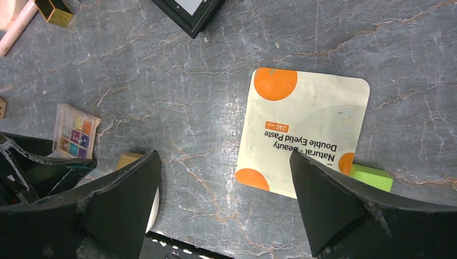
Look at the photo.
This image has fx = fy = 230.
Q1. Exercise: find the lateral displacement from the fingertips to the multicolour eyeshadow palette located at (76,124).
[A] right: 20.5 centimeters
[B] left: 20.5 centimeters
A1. B

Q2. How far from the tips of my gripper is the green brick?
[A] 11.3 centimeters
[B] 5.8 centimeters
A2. A

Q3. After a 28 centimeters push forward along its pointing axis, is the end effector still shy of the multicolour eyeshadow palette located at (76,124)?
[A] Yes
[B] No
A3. B

